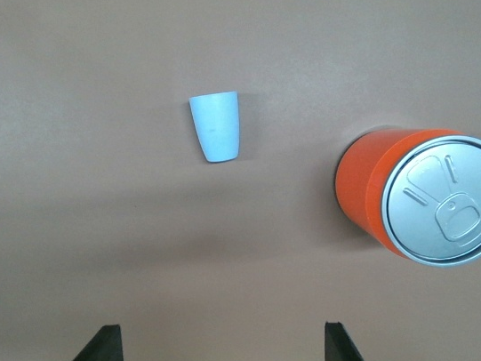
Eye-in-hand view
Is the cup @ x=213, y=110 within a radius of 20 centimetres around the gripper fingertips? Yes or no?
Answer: No.
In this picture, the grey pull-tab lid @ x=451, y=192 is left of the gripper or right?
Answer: right
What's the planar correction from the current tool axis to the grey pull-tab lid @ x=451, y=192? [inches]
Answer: right by 10.3; up by 1.7
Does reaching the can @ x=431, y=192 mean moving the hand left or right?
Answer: right
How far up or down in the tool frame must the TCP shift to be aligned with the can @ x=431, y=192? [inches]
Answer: up by 1.7
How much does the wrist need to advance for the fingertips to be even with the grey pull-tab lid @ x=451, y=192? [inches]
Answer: 10.1
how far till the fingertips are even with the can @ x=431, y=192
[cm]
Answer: 25.7
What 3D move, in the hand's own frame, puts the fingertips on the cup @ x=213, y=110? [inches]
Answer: left by 1.4; up by 6.2; forward by 14.9
